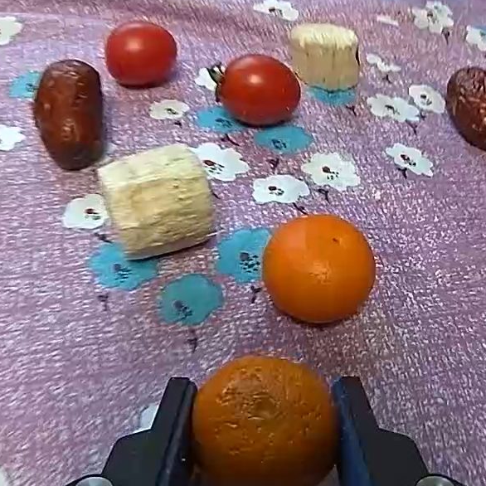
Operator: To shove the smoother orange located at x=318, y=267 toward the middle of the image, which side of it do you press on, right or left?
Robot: Right
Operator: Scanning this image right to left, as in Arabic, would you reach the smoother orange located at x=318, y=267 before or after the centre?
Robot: Before
